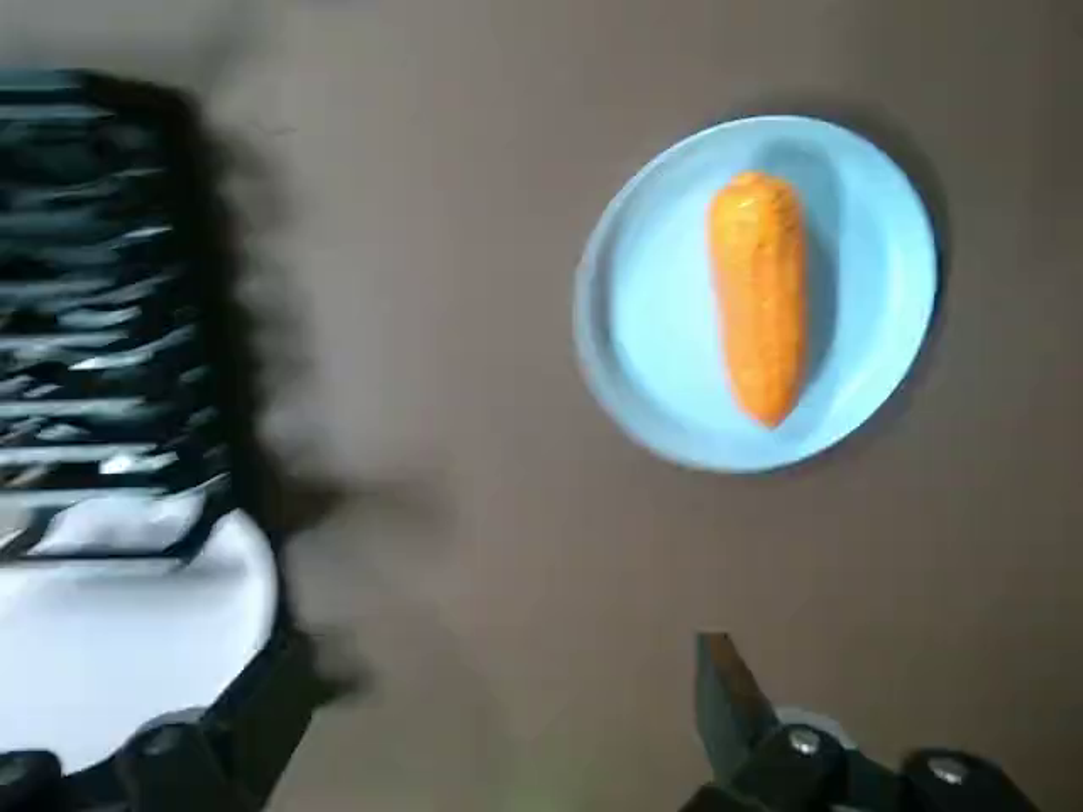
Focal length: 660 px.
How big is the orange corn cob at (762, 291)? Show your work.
True size ≈ 13.0 cm
Opposite edges: (749, 172), (777, 423)
Size in the image = √((777 - 749)² + (423 - 172)²) = 253 px
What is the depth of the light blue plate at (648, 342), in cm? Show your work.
True size ≈ 19.0 cm
Opposite edges: (621, 427), (889, 159)
Size in the image = √((889 - 621)² + (427 - 159)²) = 379 px
Distance from the camera = focal length × true size / size in the image = 660 × 19.0 / 379 = 33.1 cm
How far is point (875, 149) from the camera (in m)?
0.316
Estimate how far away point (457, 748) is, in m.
0.470
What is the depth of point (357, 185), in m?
0.339
